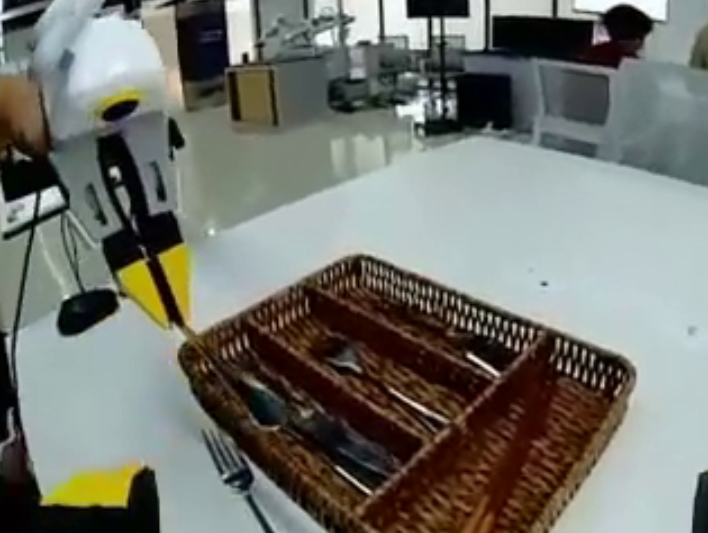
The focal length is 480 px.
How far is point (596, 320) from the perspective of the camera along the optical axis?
1.610 ft

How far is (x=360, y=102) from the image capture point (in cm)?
544.2

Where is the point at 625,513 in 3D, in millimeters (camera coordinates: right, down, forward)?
(200, 192, 282)

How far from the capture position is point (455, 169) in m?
0.989

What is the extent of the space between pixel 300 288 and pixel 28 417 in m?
0.363

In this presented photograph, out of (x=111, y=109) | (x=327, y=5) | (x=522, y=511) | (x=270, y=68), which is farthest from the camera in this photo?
(x=327, y=5)

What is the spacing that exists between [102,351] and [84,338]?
0.054m

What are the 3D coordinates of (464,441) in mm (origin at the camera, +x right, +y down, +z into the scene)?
(83, 138, 345)

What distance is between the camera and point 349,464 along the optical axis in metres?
0.355

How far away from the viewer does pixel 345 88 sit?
536.9 cm

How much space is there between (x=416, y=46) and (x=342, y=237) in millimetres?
5638

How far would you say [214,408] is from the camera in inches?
15.85

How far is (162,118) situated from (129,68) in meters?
0.057

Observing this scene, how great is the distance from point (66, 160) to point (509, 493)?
37.5 centimetres

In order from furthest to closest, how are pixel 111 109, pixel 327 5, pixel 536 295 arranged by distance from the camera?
pixel 327 5 > pixel 536 295 > pixel 111 109

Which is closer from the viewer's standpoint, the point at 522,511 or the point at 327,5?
the point at 522,511

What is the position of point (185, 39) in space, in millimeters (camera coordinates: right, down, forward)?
(-2426, -3096, 5756)

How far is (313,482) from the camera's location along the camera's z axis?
0.294 metres

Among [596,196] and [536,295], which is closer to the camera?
[536,295]

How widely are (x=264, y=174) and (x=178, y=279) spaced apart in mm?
3569

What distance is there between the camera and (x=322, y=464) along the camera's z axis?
360 mm

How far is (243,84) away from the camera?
5201mm

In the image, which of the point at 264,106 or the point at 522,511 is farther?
the point at 264,106
